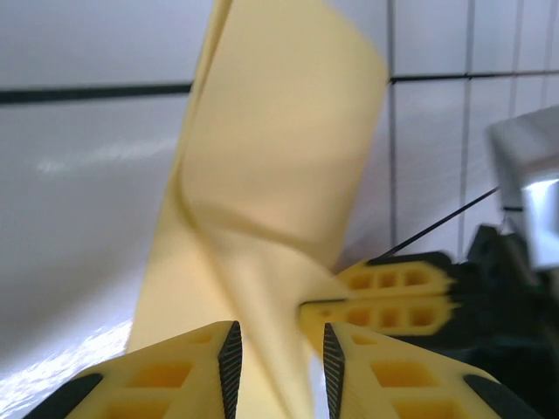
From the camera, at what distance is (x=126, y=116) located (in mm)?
102

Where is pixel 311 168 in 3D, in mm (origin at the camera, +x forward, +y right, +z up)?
(156, 15, 19)

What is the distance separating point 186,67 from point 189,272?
0.228 ft

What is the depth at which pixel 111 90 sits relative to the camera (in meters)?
0.098

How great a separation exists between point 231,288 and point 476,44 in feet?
0.816

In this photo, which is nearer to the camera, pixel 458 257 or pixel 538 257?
pixel 538 257

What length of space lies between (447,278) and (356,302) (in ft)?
0.127

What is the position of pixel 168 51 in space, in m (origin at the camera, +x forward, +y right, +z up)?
(0.107, -0.034, 0.050)

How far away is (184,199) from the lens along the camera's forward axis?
0.386 ft

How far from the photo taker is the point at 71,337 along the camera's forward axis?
101 mm

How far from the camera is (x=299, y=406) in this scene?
0.169 metres

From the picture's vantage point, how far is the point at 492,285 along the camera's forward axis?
5.45 inches

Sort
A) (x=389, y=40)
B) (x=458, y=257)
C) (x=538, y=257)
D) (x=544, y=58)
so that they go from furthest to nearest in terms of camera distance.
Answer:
(x=544, y=58)
(x=458, y=257)
(x=389, y=40)
(x=538, y=257)

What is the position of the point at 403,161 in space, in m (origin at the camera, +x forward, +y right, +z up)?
(0.206, 0.075, 0.030)

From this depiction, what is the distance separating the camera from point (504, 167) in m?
0.113

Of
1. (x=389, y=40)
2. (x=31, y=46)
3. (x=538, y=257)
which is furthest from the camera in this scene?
(x=389, y=40)

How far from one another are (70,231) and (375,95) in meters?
0.151

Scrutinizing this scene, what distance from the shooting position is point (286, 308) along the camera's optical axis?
0.505 feet

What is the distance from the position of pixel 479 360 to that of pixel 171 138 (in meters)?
0.129

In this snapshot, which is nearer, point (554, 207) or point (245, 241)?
point (554, 207)

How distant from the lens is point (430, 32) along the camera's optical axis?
0.669 ft

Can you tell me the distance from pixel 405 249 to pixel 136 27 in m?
0.192

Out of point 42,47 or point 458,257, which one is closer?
point 42,47
